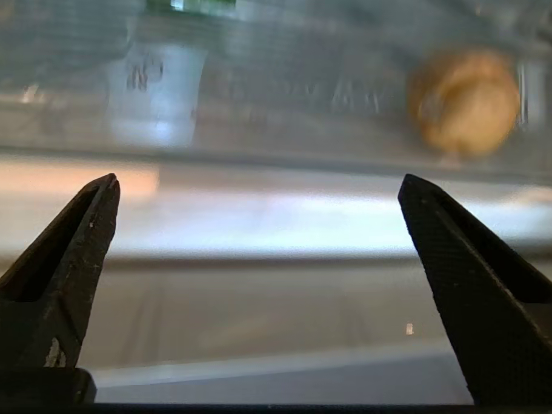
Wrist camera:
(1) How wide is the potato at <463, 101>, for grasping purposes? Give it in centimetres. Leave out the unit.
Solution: 7.4
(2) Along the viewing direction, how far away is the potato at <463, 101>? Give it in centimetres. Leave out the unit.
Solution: 24.5
